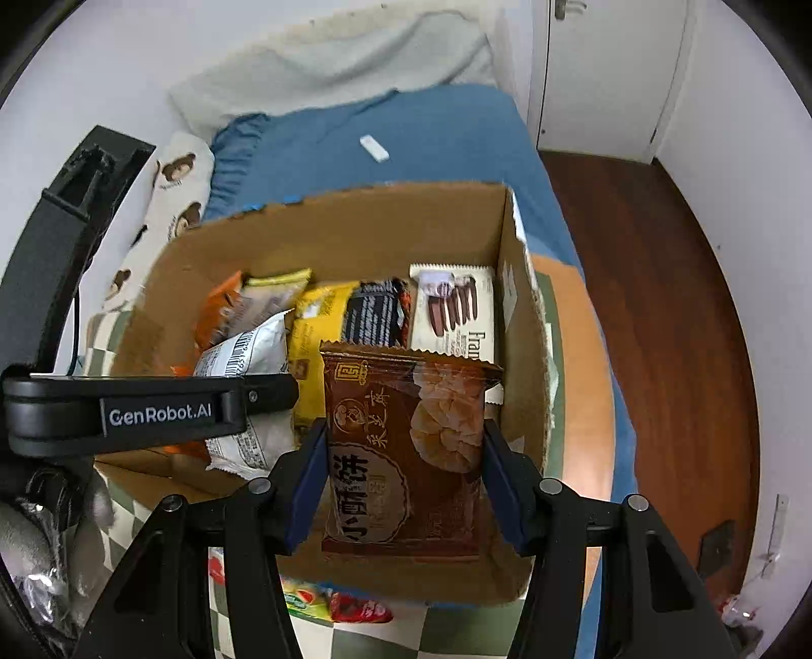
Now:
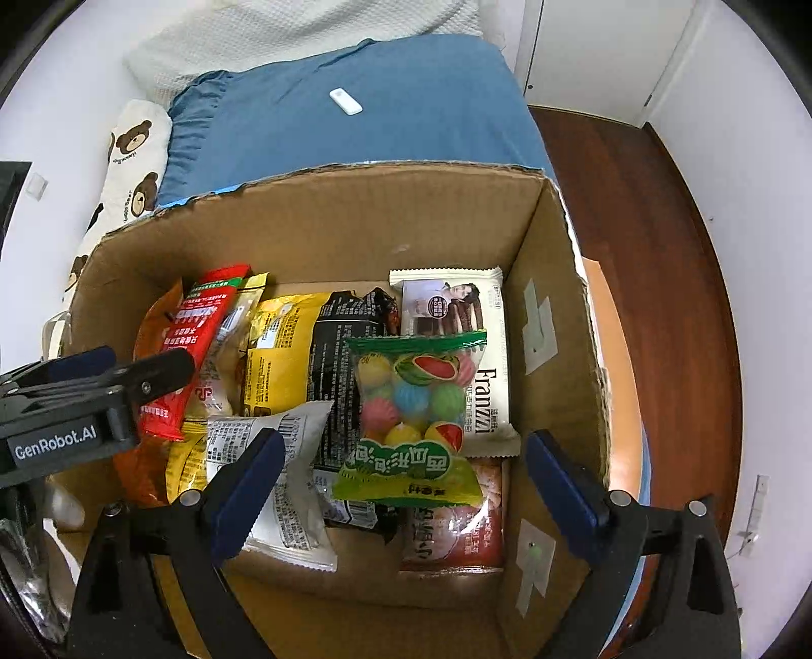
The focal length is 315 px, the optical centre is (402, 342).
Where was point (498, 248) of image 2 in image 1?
[484, 245]
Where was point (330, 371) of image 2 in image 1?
[358, 328]
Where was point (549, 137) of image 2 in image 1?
[563, 179]
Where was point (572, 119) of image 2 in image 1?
[585, 160]
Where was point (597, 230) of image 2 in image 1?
[610, 266]
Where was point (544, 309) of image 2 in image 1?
[512, 278]
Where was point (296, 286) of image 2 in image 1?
[333, 280]
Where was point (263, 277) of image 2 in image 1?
[307, 270]
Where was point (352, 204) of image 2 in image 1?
[379, 213]
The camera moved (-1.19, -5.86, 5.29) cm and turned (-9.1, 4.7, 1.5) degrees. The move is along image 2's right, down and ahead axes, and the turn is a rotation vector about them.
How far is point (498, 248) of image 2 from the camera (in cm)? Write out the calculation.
Match in image 1: (484, 245)
Lens distortion: small
Corrected for the turn = (484, 245) rotated by (9.1, -4.7, -1.5) degrees = (458, 187)
Disparity in y = 187 - 248 = -61 px
Pixels from centre = 187 - 342 = -155 px
Depth = (focal length × move down - pixels from centre × move ahead) / disparity = (315 × (-5.86) - (-155) × 5.29) / (-61) = (-1845.9 - (-819.95)) / (-61) = -1025.95 / (-61) = 16.8 cm
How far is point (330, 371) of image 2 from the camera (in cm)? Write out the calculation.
Match in image 1: (358, 328)
Lens distortion: small
Corrected for the turn = (358, 328) rotated by (9.1, -4.7, -1.5) degrees = (329, 278)
Disparity in y = 278 - 371 = -93 px
Pixels from centre = 278 - 342 = -64 px
Depth = (focal length × move down - pixels from centre × move ahead) / disparity = (315 × (-5.86) - (-64) × 5.29) / (-93) = (-1845.9 - (-338.56)) / (-93) = -1507.34 / (-93) = 16.2 cm
